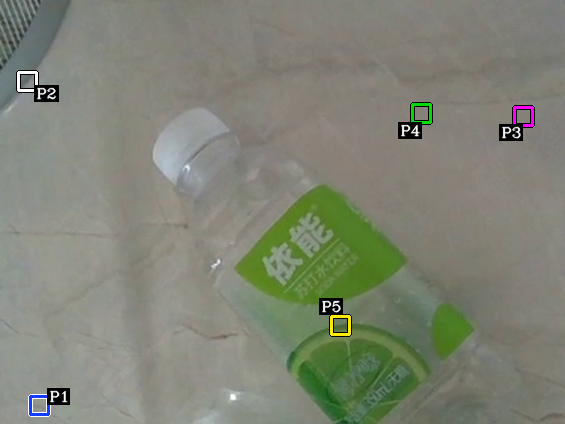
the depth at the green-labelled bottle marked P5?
191 mm

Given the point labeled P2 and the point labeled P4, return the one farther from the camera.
the point labeled P2

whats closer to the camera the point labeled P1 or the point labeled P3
the point labeled P3

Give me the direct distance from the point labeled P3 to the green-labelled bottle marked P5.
119 mm

